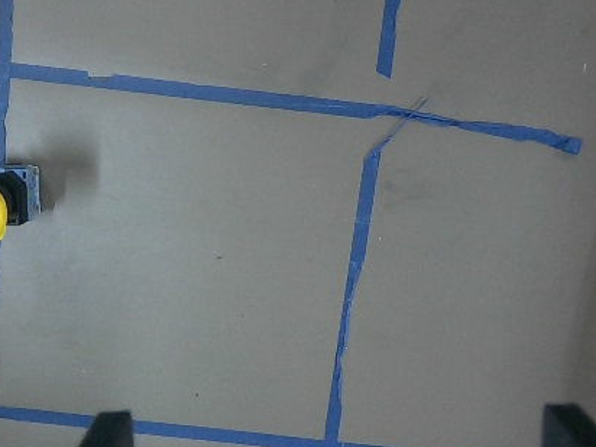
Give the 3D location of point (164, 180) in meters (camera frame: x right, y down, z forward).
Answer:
(-0.087, -0.028, 0.436)

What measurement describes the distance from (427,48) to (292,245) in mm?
154

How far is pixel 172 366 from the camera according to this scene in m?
0.461

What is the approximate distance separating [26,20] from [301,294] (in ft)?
0.819

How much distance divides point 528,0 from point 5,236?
37.1 centimetres

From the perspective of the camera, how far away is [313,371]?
0.465 m

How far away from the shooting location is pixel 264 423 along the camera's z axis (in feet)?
1.545

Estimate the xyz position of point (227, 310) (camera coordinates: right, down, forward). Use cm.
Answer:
(-4.7, 5.8, 45.4)

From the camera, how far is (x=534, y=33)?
0.424 meters

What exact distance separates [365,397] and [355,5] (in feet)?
0.859

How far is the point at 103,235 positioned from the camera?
442mm

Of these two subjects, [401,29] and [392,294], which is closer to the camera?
[401,29]

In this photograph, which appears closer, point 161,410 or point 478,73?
point 478,73

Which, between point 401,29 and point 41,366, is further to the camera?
point 41,366

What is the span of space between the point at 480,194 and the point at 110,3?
0.879 feet

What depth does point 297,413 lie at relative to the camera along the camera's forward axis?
470 mm

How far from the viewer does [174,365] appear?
46.1cm

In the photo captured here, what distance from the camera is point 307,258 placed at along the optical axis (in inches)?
17.68

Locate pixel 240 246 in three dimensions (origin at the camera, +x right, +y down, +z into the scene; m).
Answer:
(-0.038, 0.015, 0.446)

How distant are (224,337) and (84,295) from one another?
3.85 inches

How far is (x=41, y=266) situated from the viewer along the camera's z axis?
0.445 m
